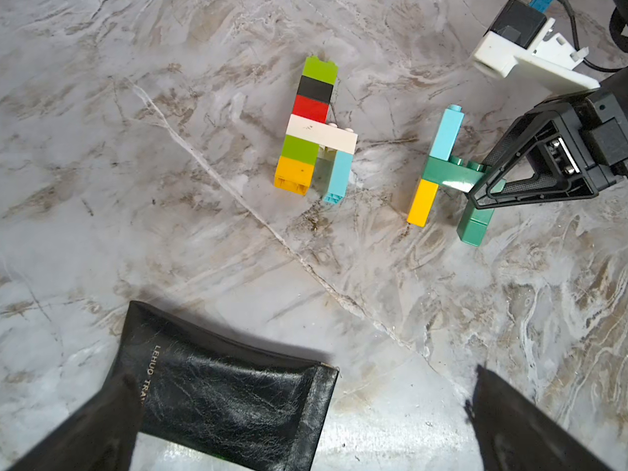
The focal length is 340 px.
A string stretched from the black leather pouch at column 232, row 400 to the yellow brick at column 426, row 192 would measure 22.9 centimetres.
